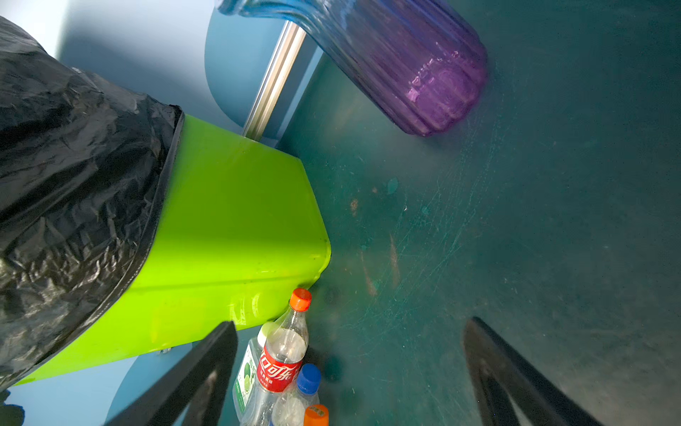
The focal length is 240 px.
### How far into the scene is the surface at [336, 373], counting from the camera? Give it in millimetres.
The depth is 319 mm.

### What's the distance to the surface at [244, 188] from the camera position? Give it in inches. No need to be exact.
Maybe 13 in.

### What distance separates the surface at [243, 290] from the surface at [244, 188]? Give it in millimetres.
Just about 125 mm.

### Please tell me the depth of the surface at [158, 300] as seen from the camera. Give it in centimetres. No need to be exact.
The surface at [158, 300] sits about 24 cm away.

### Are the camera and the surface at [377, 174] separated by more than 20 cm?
Yes

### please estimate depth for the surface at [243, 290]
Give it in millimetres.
About 303 mm.

